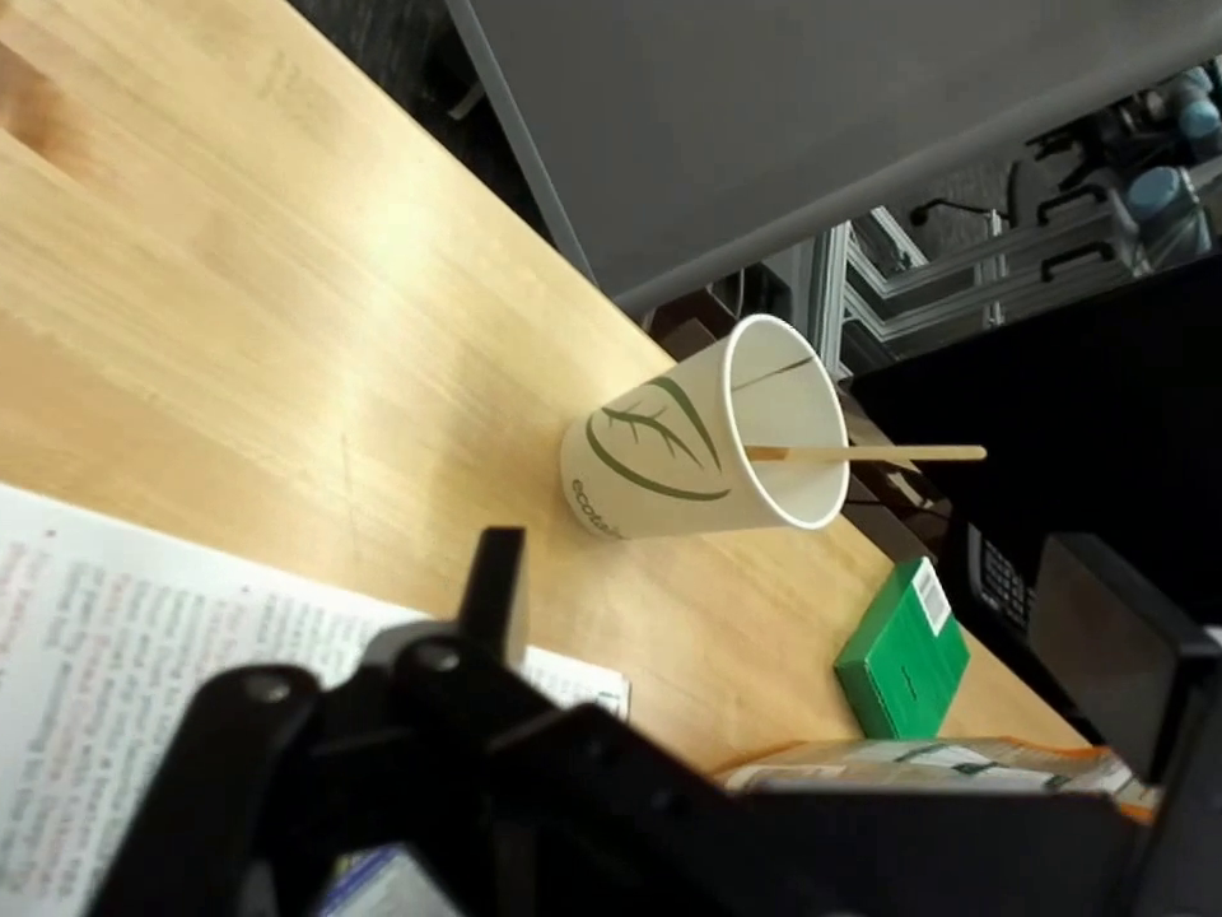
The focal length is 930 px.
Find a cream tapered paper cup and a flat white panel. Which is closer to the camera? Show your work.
Cream tapered paper cup: at (648, 454), depth ~ 38.1 cm
Flat white panel: at (28, 689), depth ~ 25.6 cm
Comparison: 25.6 < 38.1
Closer: flat white panel
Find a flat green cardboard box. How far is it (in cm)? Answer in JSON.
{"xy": [900, 666], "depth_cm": 56.7}
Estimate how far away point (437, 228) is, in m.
0.412
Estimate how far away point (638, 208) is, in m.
1.552
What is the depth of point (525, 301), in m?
0.442
